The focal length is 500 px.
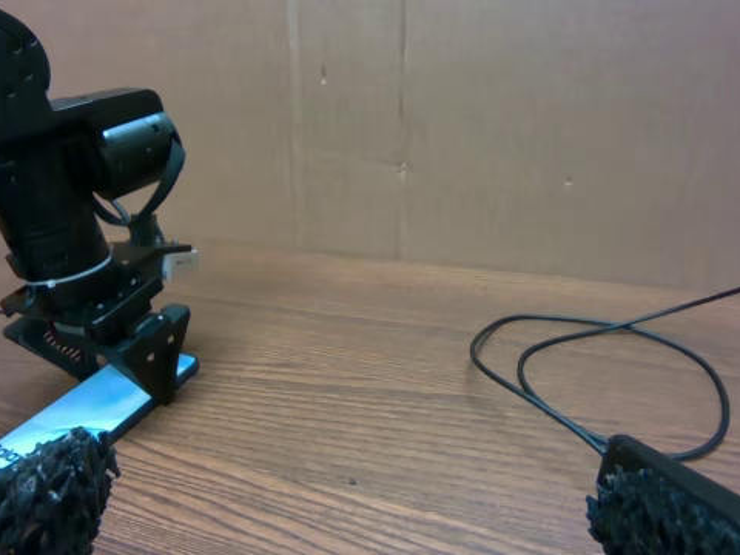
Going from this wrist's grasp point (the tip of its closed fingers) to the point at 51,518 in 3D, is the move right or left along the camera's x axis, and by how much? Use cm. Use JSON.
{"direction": "left", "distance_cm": 4.8}

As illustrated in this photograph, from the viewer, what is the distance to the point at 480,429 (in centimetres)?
37.2

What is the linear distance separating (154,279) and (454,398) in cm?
24.8

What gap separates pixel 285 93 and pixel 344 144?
9.8 centimetres

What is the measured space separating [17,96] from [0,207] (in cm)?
6.9

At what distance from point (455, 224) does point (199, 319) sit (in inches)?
12.70

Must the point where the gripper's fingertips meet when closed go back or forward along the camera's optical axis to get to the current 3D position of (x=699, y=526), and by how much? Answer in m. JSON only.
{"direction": "back", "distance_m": 0.025}

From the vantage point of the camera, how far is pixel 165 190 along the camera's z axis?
14.44 inches

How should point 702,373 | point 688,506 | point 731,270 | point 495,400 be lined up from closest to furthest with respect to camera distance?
point 688,506 → point 495,400 → point 702,373 → point 731,270

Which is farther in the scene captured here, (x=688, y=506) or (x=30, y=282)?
(x=30, y=282)

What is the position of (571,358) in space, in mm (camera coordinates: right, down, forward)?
(181, 73, 454)

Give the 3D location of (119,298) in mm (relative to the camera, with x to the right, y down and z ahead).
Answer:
(-174, 14, 343)

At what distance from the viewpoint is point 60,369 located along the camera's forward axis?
44.4cm

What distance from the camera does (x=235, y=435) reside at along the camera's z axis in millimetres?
368

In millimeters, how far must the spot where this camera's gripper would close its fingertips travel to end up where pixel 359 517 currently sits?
236

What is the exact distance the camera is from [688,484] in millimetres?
73

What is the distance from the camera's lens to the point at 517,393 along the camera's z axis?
16.02 inches

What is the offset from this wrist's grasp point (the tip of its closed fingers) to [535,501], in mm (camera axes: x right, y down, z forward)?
(105, 105, 217)

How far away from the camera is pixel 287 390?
1.364ft

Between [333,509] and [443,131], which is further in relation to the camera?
[443,131]

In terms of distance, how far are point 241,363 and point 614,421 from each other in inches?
12.23

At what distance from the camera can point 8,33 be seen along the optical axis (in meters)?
0.262

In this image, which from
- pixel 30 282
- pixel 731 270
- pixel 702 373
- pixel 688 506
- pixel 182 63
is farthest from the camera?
pixel 182 63

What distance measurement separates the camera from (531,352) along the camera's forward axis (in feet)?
1.513

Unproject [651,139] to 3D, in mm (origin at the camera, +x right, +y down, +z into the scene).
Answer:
(296, -145, 527)

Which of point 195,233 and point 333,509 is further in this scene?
point 195,233
